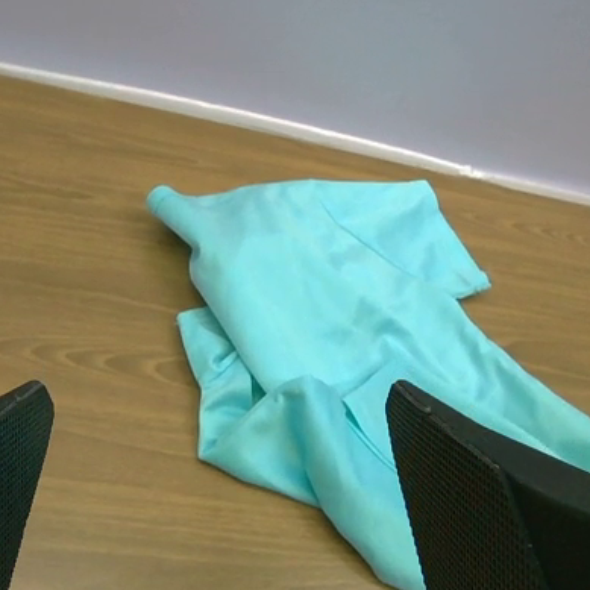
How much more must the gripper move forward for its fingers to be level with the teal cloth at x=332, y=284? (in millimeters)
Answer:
around 244mm
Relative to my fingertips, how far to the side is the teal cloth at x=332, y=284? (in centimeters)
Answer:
right by 8.0cm
